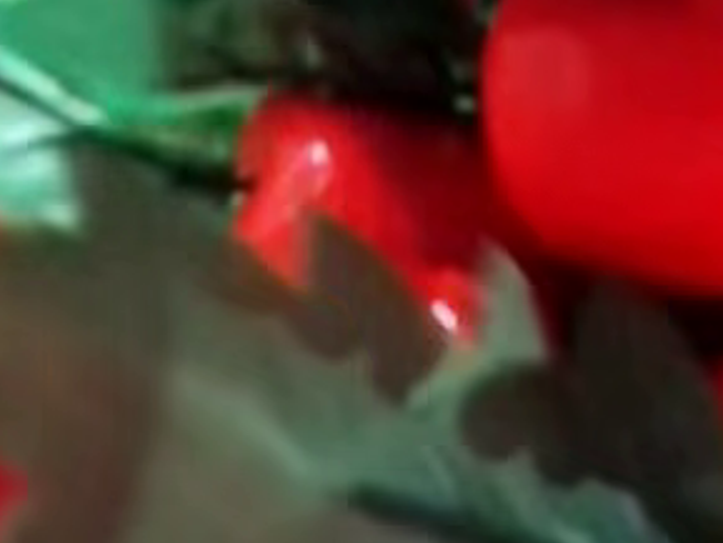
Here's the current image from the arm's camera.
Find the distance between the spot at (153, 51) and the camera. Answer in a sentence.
Seen from the camera, the spot at (153, 51) lies at a depth of 142 mm.
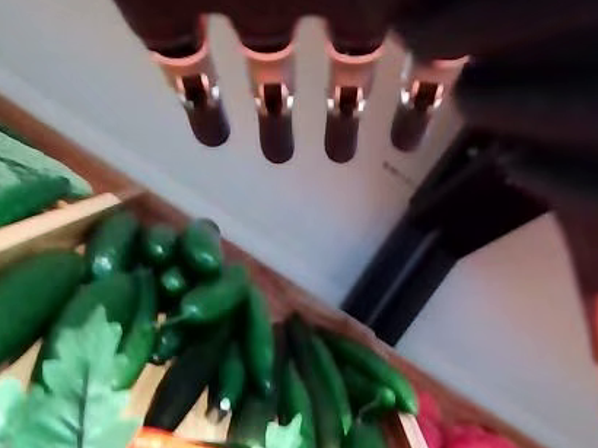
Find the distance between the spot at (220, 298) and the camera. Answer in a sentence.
Seen from the camera, the spot at (220, 298) lies at a depth of 372 mm.
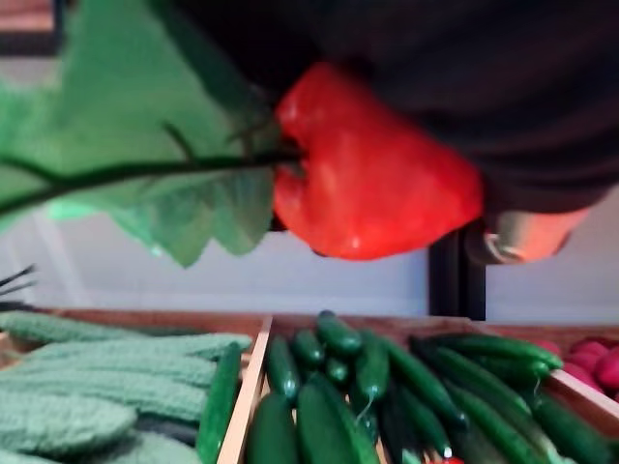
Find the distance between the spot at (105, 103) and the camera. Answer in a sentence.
Seen from the camera, the spot at (105, 103) lies at a depth of 101 mm.
